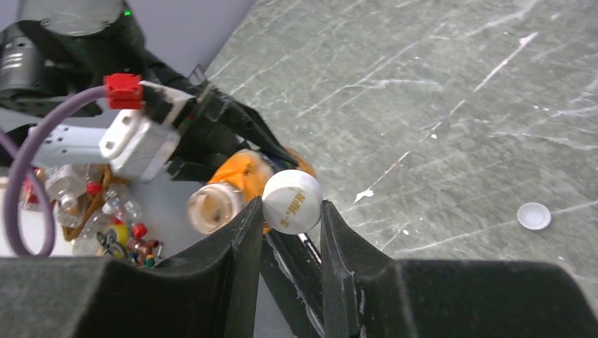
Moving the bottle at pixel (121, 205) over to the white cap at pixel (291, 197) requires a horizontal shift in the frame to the right.
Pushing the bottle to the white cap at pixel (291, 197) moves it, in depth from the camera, closer
